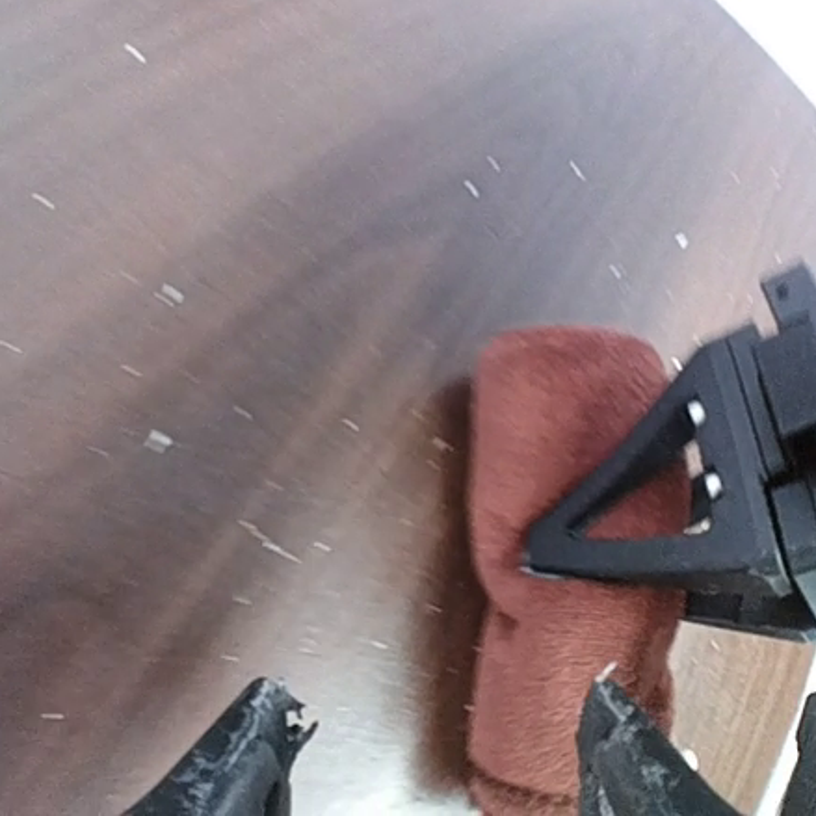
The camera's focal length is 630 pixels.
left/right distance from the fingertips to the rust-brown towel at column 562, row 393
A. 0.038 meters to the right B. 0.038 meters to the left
A.
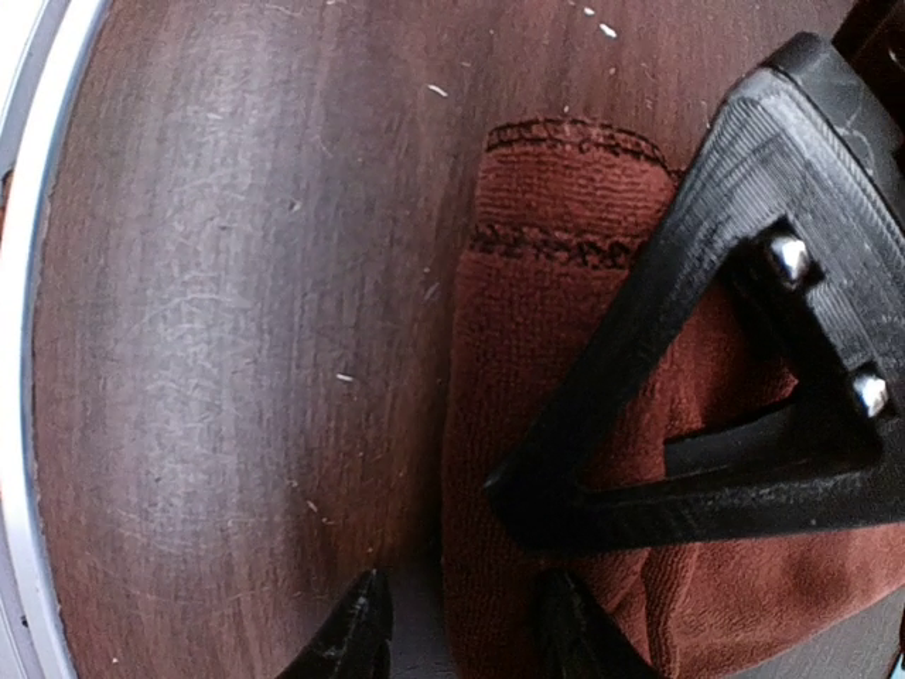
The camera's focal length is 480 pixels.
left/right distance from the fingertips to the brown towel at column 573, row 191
0.015 meters to the right
